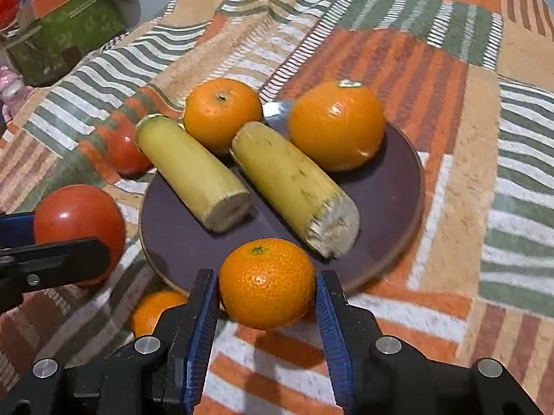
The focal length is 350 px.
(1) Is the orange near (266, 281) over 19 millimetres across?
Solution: Yes
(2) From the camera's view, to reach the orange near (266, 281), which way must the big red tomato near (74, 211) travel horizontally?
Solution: right
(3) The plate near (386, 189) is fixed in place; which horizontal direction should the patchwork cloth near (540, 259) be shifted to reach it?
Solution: left
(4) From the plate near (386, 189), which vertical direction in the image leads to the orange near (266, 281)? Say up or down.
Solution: down
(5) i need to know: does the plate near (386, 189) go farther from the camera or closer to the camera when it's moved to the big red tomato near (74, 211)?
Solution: closer
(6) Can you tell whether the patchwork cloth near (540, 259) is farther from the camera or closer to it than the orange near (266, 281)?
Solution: farther
